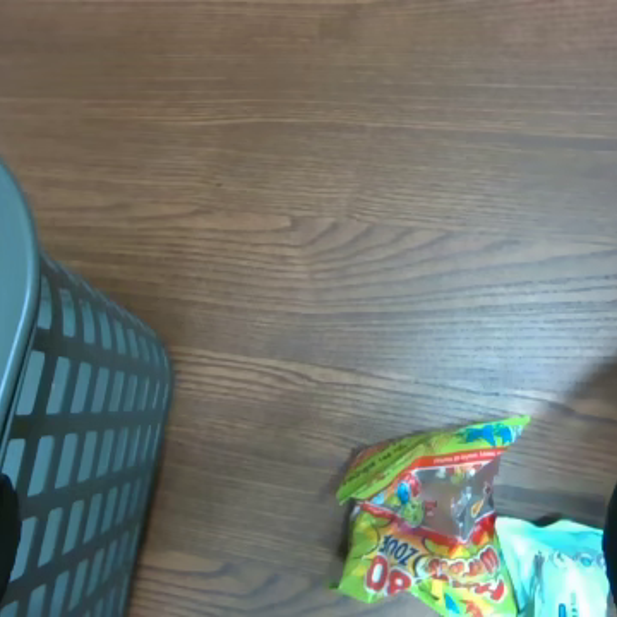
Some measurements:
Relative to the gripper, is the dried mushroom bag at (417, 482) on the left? No
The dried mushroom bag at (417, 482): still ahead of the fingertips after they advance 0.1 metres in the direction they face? Yes
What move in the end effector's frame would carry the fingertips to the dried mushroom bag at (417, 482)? Right 0.079 metres, down 0.204 metres, forward 0.222 metres
